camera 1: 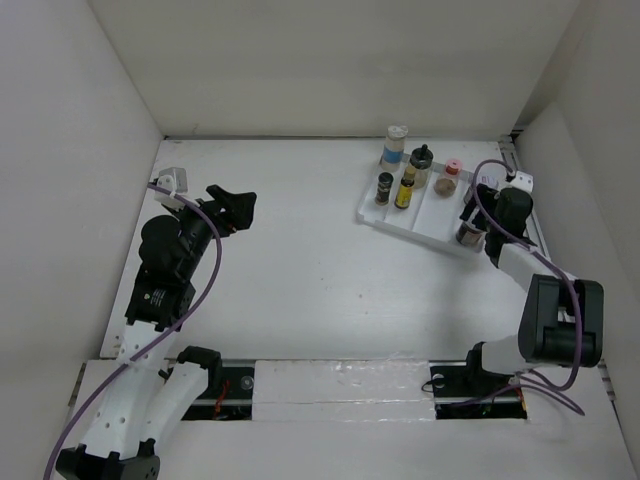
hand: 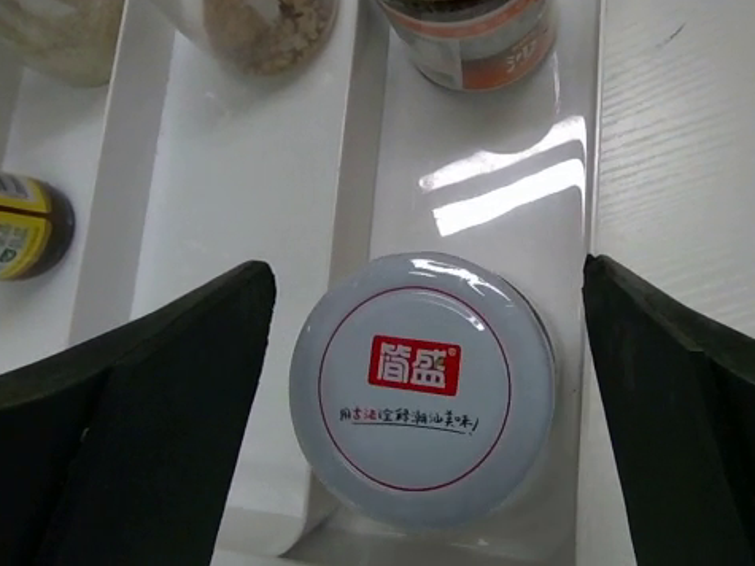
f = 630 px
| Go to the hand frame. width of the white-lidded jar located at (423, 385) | 2 in. |
